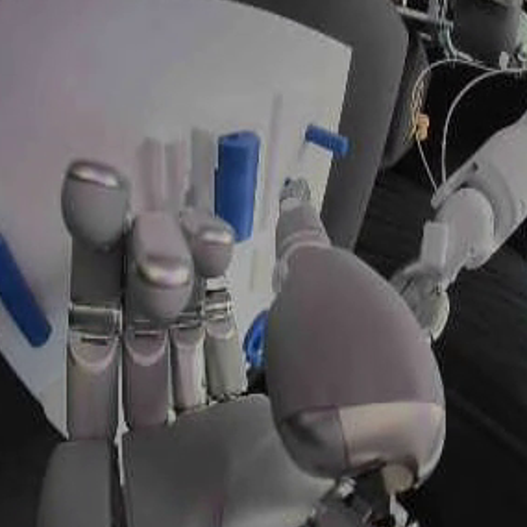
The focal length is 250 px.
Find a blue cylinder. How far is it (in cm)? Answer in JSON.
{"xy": [237, 183], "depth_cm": 15.6}
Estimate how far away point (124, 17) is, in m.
0.091
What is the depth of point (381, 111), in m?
0.480
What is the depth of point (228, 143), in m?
0.144
